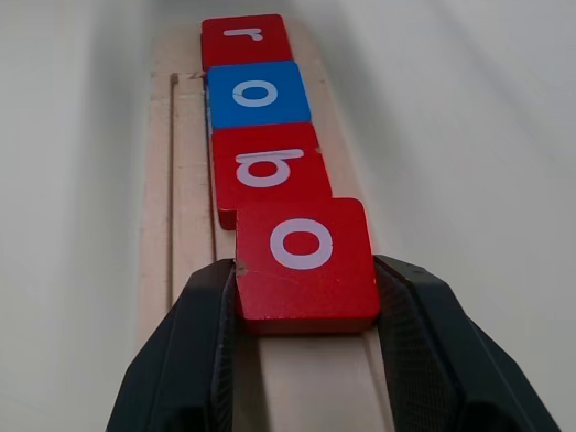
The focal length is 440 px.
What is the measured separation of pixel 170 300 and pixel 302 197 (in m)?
0.04

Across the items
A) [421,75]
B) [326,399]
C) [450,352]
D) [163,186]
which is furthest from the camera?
[421,75]

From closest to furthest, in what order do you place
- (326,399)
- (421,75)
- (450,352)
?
1. (450,352)
2. (326,399)
3. (421,75)

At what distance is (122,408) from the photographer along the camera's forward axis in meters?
0.06

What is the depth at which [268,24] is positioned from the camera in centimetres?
16.1

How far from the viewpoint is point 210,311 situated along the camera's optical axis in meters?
0.07

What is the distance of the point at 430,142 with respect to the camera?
150 millimetres

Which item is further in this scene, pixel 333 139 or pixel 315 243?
pixel 333 139

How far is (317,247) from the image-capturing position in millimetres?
96

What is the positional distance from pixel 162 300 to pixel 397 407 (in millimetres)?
58

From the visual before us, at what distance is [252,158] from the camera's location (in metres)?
0.12

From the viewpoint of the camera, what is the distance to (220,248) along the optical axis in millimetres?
113

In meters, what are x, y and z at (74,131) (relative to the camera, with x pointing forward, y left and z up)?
(0.148, 0.075, 0.029)

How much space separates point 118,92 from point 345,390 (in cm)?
13.4

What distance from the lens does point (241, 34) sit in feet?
0.51

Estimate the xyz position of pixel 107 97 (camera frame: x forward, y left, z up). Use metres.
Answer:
(0.160, 0.068, 0.044)

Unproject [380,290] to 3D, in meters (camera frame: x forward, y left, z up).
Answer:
(0.090, -0.019, -0.015)

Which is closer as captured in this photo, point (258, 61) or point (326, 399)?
point (326, 399)

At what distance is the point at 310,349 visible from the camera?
9.8cm

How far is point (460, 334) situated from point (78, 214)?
0.353 ft

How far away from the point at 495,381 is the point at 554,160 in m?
0.11

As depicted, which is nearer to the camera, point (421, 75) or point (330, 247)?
point (330, 247)

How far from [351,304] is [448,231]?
54 millimetres
